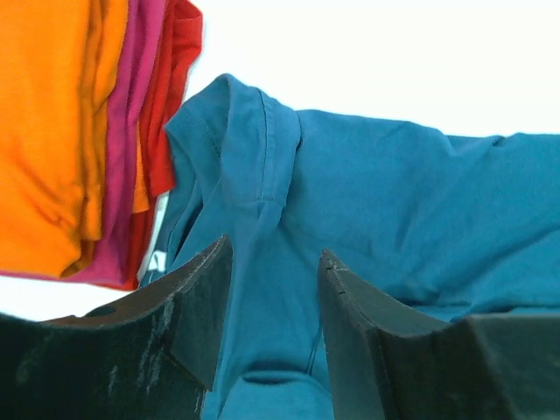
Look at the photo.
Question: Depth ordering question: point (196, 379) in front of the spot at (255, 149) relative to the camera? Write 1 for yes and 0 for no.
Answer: 1

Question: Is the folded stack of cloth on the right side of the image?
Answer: No, it's on the left.

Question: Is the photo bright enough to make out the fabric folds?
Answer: Yes, it's brightly lit and the folds show clearly.

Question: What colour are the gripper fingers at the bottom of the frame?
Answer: Black

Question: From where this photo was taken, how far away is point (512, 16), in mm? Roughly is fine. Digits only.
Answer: 237

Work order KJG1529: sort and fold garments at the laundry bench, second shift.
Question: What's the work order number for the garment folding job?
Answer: KJG1529

